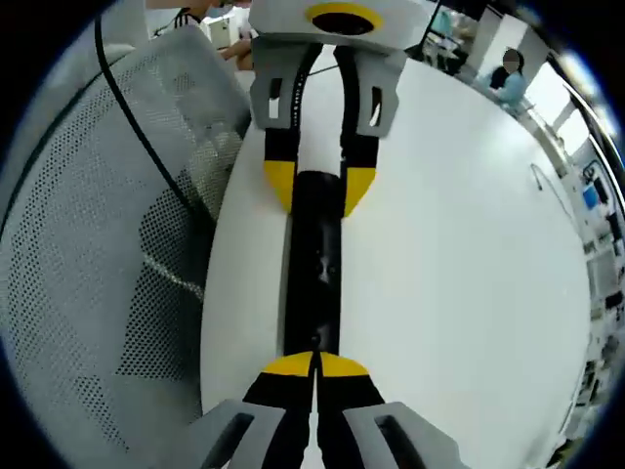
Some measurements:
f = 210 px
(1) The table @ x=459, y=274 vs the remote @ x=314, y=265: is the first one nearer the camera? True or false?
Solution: false
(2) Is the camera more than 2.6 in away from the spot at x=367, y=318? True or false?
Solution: true
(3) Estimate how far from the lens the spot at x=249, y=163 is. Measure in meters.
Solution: approximately 0.178 m
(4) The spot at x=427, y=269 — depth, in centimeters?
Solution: approximately 15.9 cm
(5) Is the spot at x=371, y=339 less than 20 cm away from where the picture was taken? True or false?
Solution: true
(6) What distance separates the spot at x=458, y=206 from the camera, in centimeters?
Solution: approximately 18.5 cm
